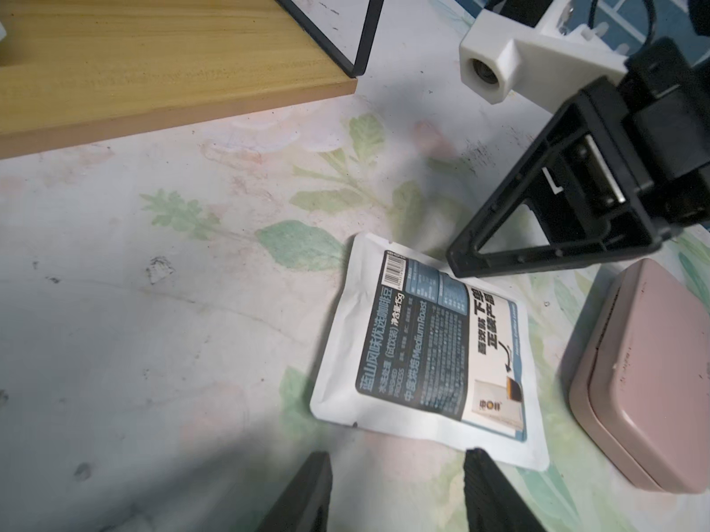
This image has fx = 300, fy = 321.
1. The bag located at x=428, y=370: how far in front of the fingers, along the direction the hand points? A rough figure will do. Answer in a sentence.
Depth-wise, along the approach, the bag lies in front of the fingers by 5 cm.
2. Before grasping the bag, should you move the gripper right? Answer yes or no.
Yes
